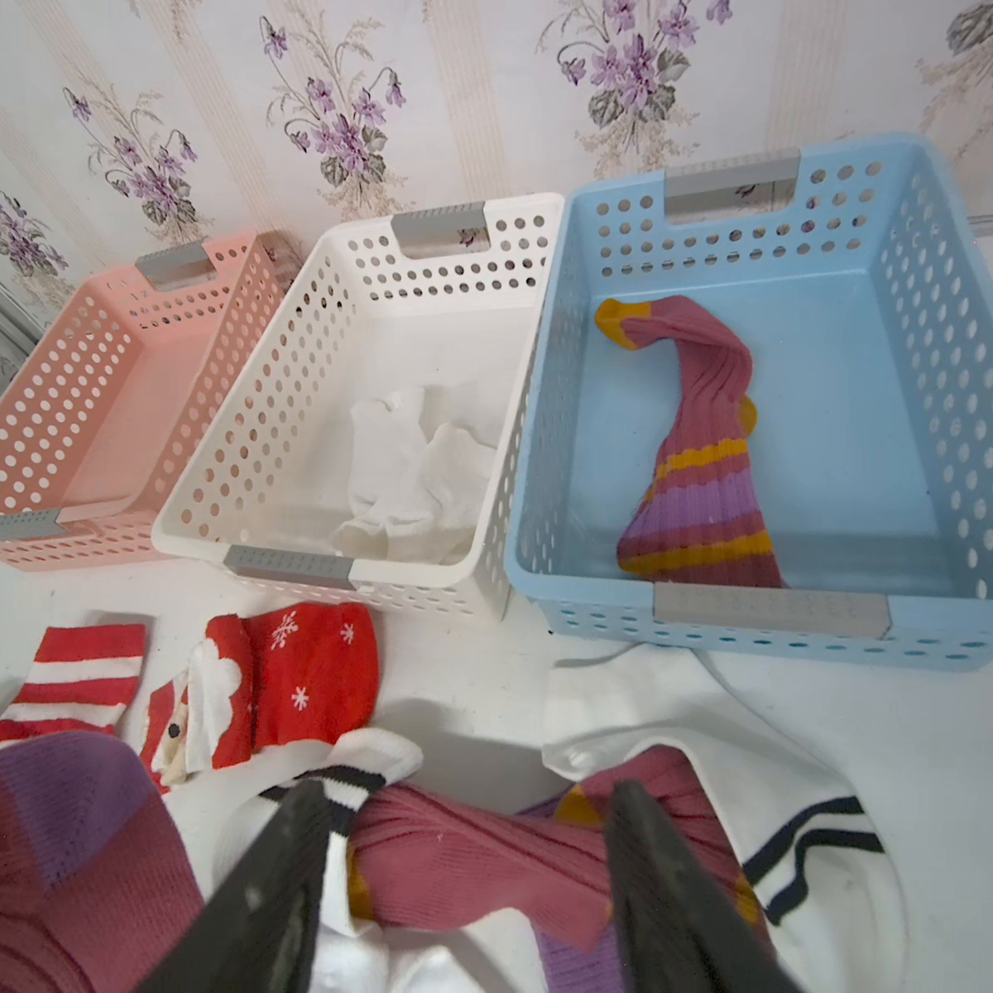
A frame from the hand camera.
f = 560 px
In which direction and by how much should the end effector translate sideways to align with the blue basket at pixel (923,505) (inches)? 9.6 inches to the right
What forward advance puts the fingertips level with the blue basket (inches)? 7.8 inches
